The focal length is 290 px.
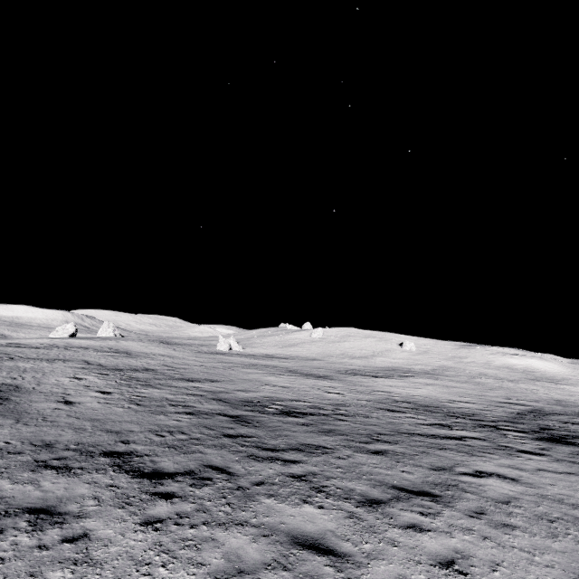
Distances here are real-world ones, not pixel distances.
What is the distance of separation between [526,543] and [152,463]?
9.55 metres

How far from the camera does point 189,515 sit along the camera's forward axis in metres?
6.29

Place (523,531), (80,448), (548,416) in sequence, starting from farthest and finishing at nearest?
(548,416)
(80,448)
(523,531)

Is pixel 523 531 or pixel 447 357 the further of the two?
pixel 447 357

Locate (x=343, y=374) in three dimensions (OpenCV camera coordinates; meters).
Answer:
(7.25, 11.40, 39.00)

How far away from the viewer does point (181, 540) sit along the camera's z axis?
5.50m

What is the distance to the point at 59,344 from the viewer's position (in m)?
43.8

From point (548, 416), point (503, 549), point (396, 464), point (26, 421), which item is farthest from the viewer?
point (548, 416)

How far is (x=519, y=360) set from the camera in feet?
204

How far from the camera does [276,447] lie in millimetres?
10828

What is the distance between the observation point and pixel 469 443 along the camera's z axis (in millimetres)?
13438

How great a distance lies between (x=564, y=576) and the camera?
5422 millimetres

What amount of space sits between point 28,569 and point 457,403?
27752 millimetres

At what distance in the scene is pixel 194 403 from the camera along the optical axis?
1656cm

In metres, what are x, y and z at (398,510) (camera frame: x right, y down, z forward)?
(2.71, 5.50, 7.20)

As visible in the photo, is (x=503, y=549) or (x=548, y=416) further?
(x=548, y=416)

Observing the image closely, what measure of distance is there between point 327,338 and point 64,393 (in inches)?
2683

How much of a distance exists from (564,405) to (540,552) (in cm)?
3284

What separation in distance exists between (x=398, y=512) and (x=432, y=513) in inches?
35.5

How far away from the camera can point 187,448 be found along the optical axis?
1000 centimetres

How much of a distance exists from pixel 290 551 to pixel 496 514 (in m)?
5.69

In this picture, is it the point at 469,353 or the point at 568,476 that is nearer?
the point at 568,476

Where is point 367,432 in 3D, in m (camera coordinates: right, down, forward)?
(3.72, 6.82, 13.77)
